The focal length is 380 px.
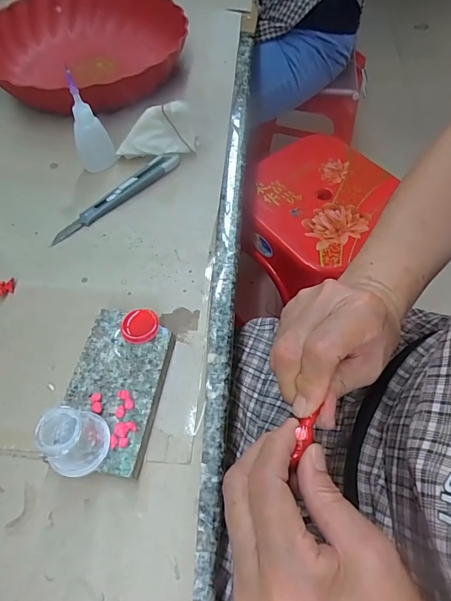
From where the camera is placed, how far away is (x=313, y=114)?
1065 mm

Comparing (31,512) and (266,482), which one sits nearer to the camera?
(266,482)

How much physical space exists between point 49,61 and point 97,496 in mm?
575

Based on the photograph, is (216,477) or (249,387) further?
(249,387)

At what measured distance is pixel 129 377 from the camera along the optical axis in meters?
0.267

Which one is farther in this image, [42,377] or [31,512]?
[42,377]

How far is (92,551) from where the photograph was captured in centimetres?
23.1

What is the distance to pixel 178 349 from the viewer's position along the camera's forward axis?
0.299 meters

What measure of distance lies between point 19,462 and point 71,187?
26.9cm

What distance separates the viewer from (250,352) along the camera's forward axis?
439 mm

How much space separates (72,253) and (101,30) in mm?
397

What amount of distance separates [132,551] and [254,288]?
1021mm

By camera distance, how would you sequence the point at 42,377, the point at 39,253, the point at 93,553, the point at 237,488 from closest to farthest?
1. the point at 237,488
2. the point at 93,553
3. the point at 42,377
4. the point at 39,253

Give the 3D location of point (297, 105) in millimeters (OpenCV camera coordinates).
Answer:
(185, -501, 988)

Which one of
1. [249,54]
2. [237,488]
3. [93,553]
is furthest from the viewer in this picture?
[249,54]

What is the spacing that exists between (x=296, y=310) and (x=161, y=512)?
15.3 cm

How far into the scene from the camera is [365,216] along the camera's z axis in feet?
2.311

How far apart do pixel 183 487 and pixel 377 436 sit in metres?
0.160

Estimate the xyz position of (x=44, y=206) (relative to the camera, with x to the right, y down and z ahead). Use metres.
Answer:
(-0.180, -0.093, 0.383)

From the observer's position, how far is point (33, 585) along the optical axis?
8.81 inches

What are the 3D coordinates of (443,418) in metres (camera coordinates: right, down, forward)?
(0.119, 0.064, 0.210)

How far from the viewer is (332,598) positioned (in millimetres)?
148

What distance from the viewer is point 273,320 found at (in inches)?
18.57
